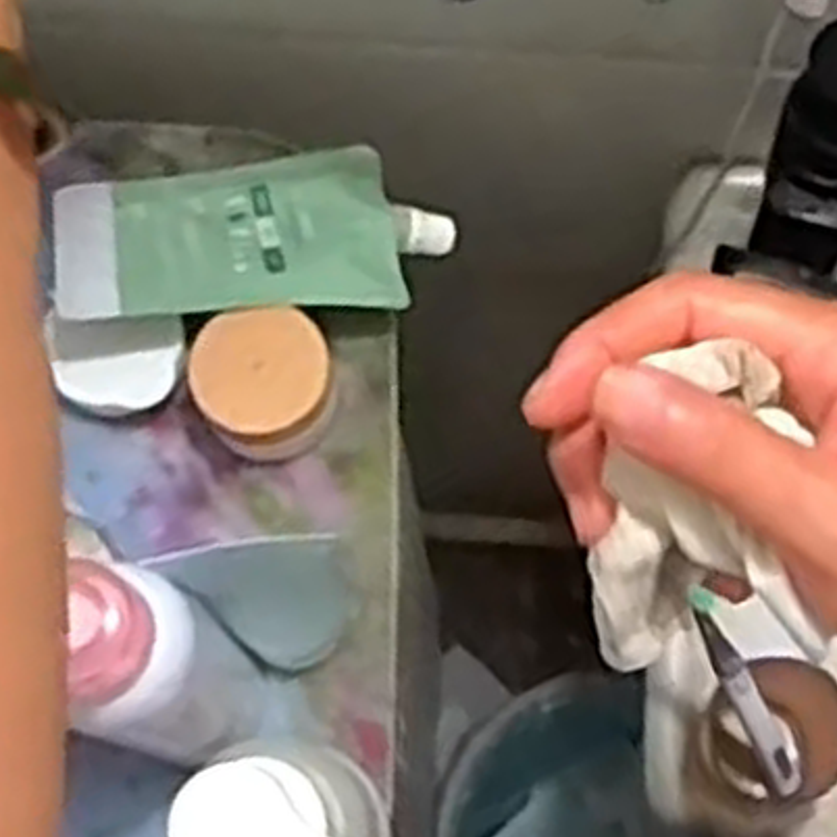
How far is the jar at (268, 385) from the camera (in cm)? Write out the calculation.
Opposite edges: (261, 308), (261, 462)
Physical size ≈ 6.2 cm
Apparent size = 462 - 308 = 154 px
Focal length ≈ 1570 px
Distance from the camera = focal length * physical size / apparent size = 1570 * 6.2 / 154 = 63.2 cm
